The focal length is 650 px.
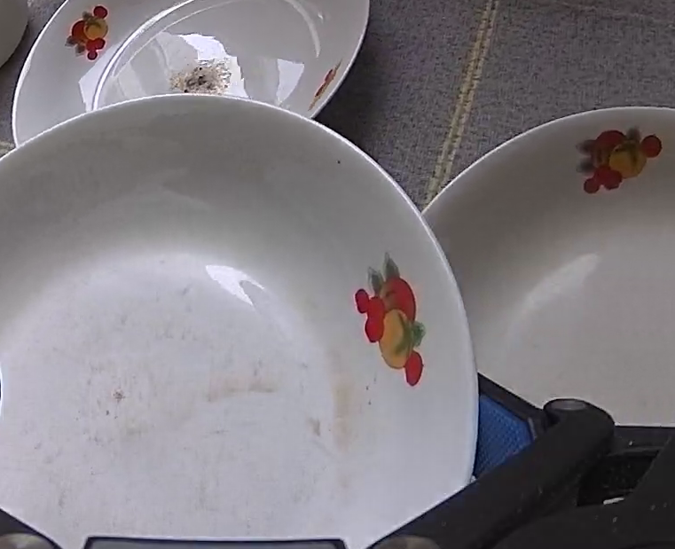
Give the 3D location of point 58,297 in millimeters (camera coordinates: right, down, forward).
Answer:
(-73, 7, 164)

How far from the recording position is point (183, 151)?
0.517ft

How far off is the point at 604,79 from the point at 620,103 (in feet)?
0.043

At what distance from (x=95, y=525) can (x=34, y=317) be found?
0.059 meters

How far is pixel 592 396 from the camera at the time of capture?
20.0 centimetres

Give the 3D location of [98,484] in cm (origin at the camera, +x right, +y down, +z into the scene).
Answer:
(-5.5, 5.2, 14.5)

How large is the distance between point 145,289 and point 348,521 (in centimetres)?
7.7

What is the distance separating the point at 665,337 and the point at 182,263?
15.7 cm

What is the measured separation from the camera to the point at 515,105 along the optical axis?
0.253m

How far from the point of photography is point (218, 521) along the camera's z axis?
5.44 inches

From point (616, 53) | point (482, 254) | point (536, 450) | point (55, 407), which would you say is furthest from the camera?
point (616, 53)

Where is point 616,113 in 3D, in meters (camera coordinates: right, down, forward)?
(0.095, -0.051, 0.204)

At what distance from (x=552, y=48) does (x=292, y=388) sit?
19.4 cm

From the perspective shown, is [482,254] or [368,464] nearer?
[368,464]

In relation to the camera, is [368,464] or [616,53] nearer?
[368,464]

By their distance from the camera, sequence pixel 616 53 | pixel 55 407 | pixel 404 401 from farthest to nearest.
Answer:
pixel 616 53
pixel 55 407
pixel 404 401

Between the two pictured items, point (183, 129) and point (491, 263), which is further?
point (491, 263)

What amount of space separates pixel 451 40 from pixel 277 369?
0.188 meters

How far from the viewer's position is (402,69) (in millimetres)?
276

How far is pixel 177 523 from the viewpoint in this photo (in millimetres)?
139

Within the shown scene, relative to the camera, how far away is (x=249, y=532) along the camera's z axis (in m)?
0.136

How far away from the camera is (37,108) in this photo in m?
0.293

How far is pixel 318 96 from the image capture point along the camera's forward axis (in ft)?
0.847
